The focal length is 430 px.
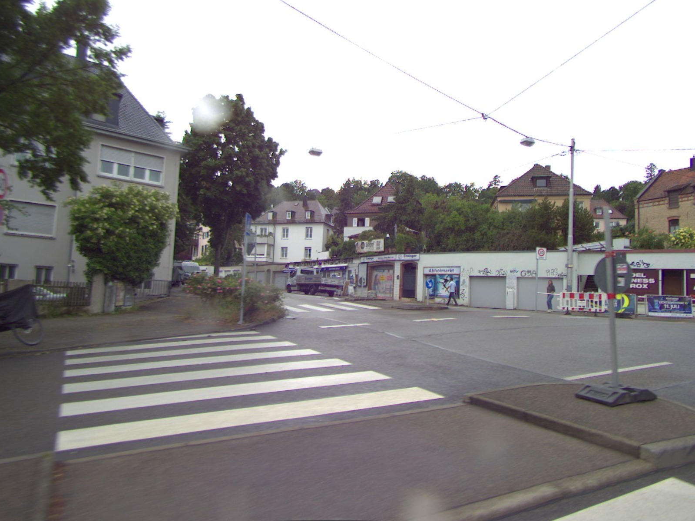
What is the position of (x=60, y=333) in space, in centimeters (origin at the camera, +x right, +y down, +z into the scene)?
(-668, 163, 966)

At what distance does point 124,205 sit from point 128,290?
330 cm

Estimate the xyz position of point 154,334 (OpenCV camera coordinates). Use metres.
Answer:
(-4.24, 1.57, 9.21)

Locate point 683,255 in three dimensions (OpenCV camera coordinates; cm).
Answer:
(1810, -28, 2384)

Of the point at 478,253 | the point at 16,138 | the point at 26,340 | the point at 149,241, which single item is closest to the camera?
the point at 26,340

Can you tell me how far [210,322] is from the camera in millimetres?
11637

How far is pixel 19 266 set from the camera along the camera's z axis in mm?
19096

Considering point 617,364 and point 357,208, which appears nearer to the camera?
point 617,364

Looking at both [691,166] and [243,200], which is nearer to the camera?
[243,200]

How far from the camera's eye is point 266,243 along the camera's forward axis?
67123mm

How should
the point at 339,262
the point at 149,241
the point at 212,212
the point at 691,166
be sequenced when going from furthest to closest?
the point at 691,166
the point at 339,262
the point at 212,212
the point at 149,241

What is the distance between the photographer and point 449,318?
12.6 meters

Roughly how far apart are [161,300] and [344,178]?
45.2m

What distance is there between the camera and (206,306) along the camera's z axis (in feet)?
43.8

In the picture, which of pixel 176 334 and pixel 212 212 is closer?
pixel 176 334

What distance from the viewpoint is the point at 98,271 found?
50.2 ft

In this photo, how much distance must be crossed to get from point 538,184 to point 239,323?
4259 cm

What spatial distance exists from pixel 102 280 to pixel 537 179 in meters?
46.3

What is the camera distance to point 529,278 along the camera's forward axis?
2690cm

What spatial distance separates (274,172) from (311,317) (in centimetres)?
2084

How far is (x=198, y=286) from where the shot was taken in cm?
1327

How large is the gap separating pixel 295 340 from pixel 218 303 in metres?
5.50

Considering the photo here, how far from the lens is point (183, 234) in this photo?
38.4 metres
